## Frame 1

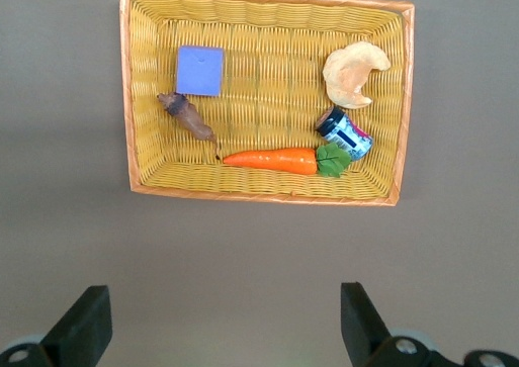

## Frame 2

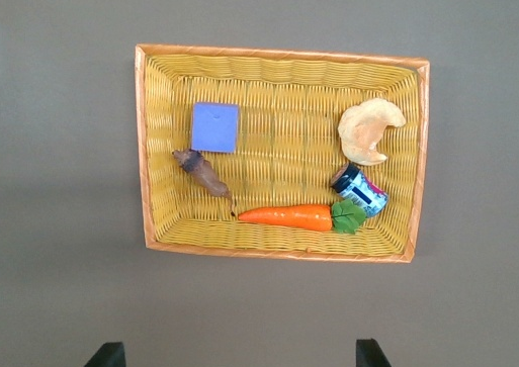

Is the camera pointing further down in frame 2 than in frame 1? no
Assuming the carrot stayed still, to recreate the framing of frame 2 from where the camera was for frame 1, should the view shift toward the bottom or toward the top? toward the top
